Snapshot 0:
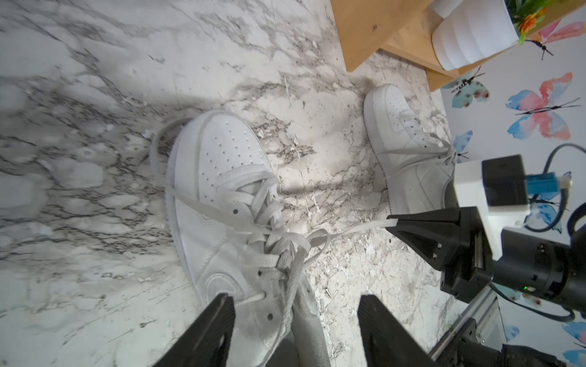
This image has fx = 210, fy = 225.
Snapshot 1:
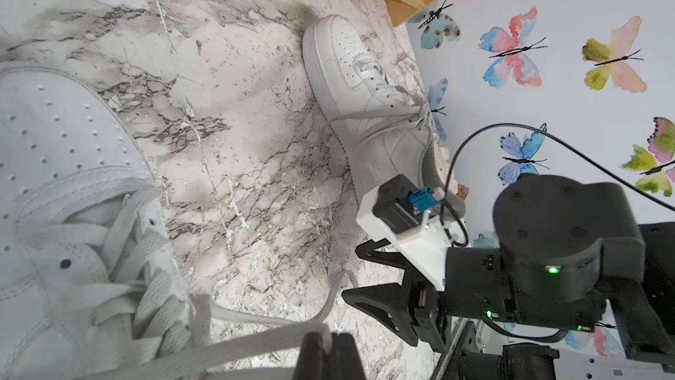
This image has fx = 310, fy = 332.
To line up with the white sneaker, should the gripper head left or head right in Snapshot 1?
left
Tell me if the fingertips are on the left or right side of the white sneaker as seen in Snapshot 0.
left
